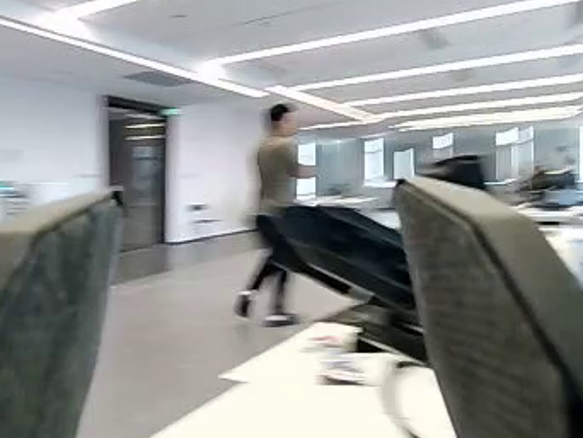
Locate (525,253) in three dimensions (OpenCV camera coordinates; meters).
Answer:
(0.029, 0.004, 0.069)

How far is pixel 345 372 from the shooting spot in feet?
3.18

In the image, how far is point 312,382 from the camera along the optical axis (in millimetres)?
914

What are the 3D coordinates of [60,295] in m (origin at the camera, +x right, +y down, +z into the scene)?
(-0.033, 0.011, 0.071)

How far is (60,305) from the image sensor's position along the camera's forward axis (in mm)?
71

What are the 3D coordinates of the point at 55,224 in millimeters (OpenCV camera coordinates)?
(-33, 1, 70)

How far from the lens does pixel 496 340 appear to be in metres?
0.07

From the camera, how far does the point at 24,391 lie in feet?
0.21

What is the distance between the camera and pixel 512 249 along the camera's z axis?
0.229ft

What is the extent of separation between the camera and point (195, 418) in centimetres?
76.5

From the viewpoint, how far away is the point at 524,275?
0.07m

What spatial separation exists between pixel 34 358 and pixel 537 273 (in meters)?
0.06

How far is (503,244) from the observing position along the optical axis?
0.07 metres
